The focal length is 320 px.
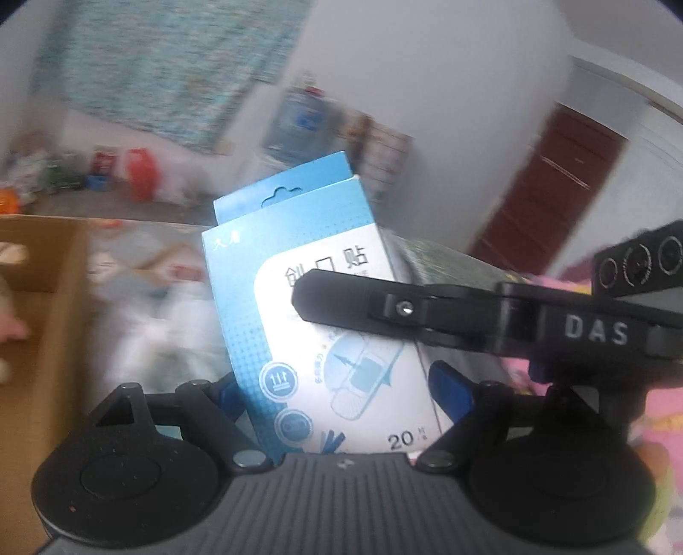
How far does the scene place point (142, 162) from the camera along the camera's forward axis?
1.254m

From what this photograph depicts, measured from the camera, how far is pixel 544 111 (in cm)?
207.0

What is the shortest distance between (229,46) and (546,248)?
256.2 centimetres

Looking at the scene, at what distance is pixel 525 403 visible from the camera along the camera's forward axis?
8.2 centimetres

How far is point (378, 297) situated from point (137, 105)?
176.1 centimetres

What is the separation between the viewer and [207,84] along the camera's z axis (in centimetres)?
127.5

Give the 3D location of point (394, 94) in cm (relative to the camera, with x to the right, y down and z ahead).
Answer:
(29.8, -115.7, 161.0)

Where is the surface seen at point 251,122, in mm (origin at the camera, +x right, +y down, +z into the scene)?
(-506, -919, 1523)

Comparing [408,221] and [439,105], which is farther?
[408,221]

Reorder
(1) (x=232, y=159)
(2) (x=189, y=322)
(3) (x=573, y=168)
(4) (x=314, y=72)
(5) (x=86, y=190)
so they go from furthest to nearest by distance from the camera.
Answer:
(3) (x=573, y=168) > (1) (x=232, y=159) > (4) (x=314, y=72) > (5) (x=86, y=190) > (2) (x=189, y=322)

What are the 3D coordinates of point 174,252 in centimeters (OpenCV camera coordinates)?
(-23.5, -5.2, 39.7)

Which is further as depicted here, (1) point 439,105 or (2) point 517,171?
(2) point 517,171

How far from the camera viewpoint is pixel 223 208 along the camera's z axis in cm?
13.5

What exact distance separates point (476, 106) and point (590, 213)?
1.213 m

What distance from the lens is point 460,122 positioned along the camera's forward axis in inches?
73.58

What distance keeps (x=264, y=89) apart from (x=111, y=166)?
3.043 ft

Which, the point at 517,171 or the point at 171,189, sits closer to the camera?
the point at 171,189

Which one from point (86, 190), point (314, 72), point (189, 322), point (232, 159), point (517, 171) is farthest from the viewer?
point (517, 171)

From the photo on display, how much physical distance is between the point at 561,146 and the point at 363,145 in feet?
5.943

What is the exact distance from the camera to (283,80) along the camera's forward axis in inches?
55.70

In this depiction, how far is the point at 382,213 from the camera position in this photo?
2093mm

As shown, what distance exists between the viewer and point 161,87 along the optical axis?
1164 mm

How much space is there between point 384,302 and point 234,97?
1738 millimetres
